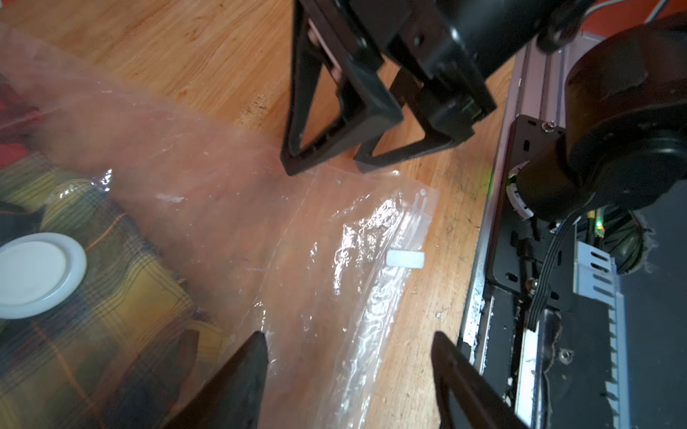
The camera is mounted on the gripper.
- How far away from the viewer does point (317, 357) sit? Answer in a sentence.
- Looking through the camera, point (317, 357) is about 190 mm away.
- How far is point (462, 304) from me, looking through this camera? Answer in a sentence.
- Seen from the camera, point (462, 304) lies at a depth of 209 mm.
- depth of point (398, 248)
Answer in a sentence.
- Along the camera's viewing axis, point (398, 248) is 226 mm out.
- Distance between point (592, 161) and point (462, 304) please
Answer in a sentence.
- Measured point to point, point (592, 161) and point (462, 304) are 134 mm apart.
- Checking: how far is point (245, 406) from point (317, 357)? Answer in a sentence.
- Between point (245, 406) and point (317, 357), the distance is 121 mm.
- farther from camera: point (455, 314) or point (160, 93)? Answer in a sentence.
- Seen from the camera, of point (455, 314) and point (160, 93) the further one is point (160, 93).
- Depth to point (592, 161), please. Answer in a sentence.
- The photo places point (592, 161) at a depth of 159 mm.
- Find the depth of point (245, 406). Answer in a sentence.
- Seen from the camera, point (245, 406) lies at a depth of 80 mm.
